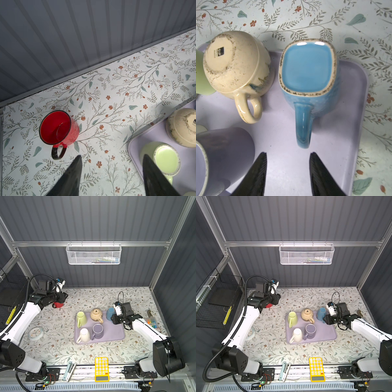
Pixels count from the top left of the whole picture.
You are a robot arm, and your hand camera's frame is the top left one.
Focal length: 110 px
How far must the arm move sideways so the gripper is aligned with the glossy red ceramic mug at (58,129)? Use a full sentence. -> Measured sideways from the fingers, the position of the glossy red ceramic mug at (58,129) is 17.9 centimeters left.
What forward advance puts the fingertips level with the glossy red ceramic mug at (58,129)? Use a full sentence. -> The glossy red ceramic mug at (58,129) lies ahead of the gripper tips, along the gripper axis, by 23.2 centimeters.
